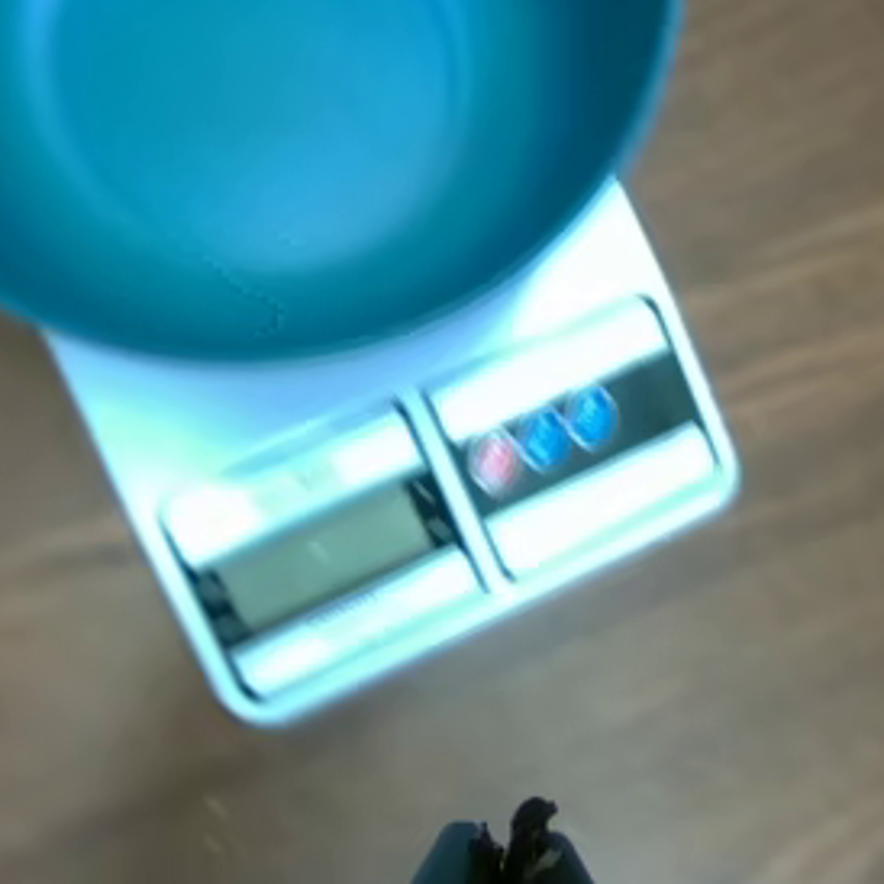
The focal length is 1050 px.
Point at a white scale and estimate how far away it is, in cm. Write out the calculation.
Position in the image: (372, 492)
Edges: (143, 541), (672, 302)
Span in pixels = √((672 - 143)² + (541 - 302)²) = 580 px
Actual span ≈ 15.2 cm
Depth = focal length · actual span / span in pixels = 1050 · 15.2 / 580 = 27.5 cm
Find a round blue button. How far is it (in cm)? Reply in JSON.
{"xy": [595, 411], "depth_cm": 28.2}
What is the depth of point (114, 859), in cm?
27.6
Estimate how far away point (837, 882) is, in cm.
30.8
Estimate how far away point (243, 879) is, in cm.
28.1
